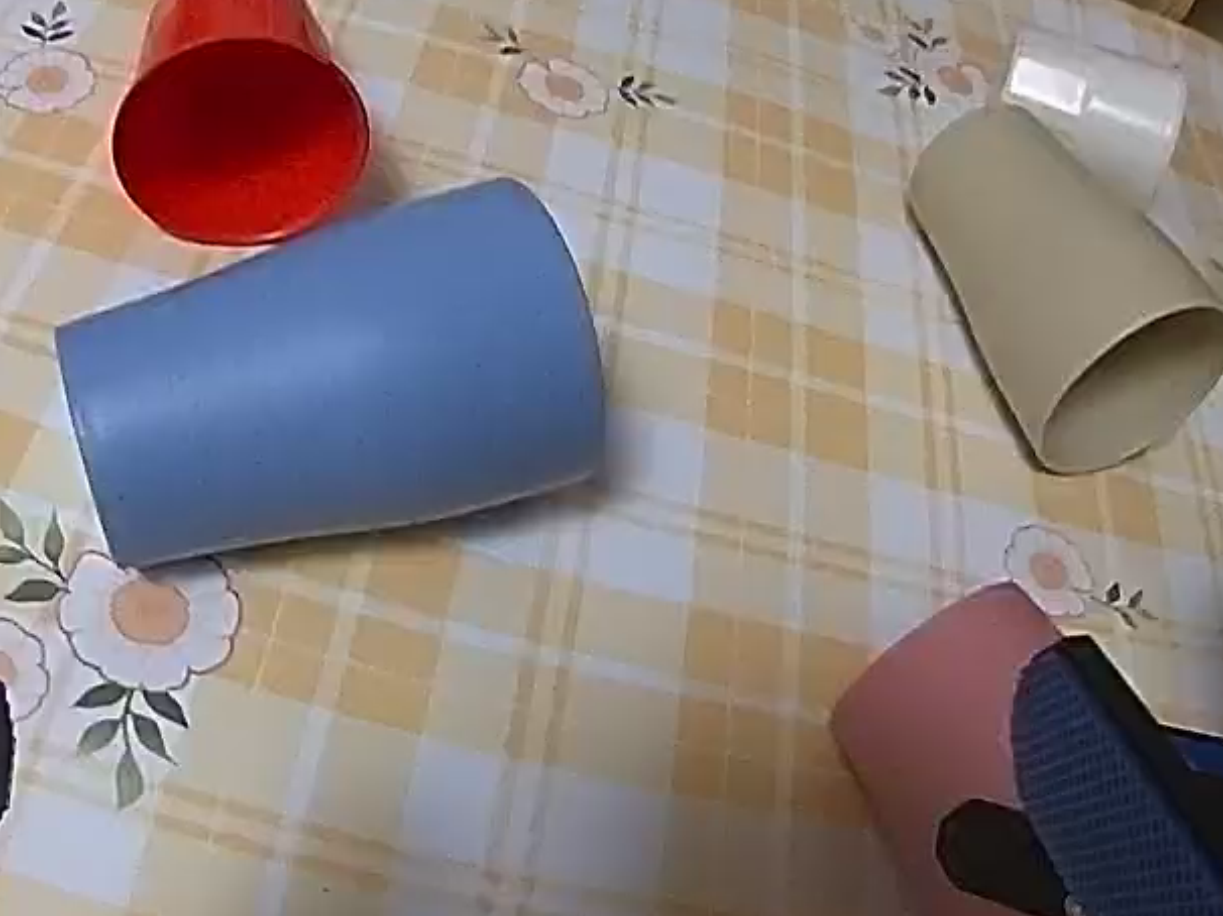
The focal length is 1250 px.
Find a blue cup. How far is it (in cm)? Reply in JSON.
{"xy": [384, 370], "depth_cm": 24.1}
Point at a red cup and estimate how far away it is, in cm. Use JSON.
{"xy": [237, 144], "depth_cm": 34.4}
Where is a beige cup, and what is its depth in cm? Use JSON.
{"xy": [1090, 315], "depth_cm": 31.0}
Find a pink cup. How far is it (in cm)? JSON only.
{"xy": [921, 725], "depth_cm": 23.5}
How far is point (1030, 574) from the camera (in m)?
0.319
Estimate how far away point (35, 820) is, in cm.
22.0
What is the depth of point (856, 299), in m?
0.376
